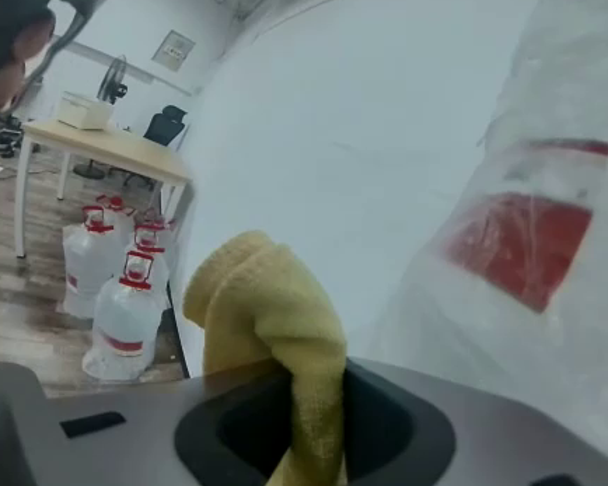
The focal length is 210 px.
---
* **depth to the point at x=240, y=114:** 1059 millimetres
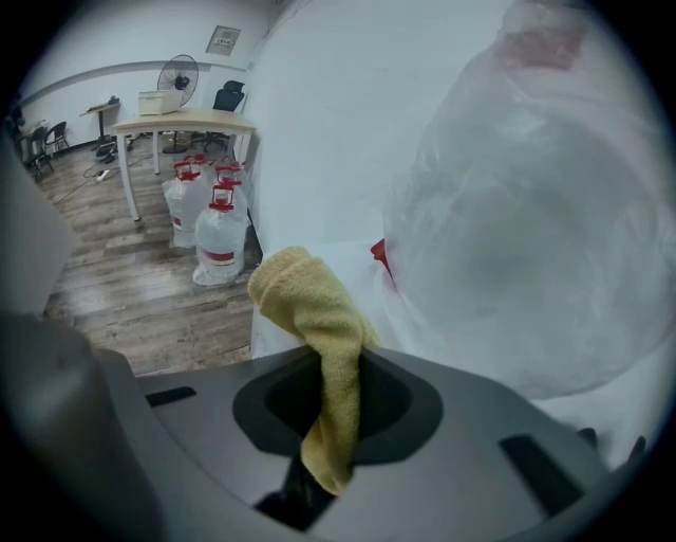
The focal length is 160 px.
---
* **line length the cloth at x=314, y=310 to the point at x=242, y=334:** 870 millimetres
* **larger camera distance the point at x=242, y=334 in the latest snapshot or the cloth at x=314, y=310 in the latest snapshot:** the point at x=242, y=334 in the latest snapshot
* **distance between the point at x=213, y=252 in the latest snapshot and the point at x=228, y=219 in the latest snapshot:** 193 millimetres
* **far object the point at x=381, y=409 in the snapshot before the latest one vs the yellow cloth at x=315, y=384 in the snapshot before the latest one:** the yellow cloth at x=315, y=384 in the snapshot before the latest one
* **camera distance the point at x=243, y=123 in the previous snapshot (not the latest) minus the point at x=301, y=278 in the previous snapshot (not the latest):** 886 millimetres
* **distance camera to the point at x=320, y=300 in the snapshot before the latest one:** 93 millimetres
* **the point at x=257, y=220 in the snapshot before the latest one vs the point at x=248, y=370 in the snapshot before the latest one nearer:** the point at x=248, y=370 in the snapshot before the latest one
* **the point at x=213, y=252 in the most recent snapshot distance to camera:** 687 millimetres
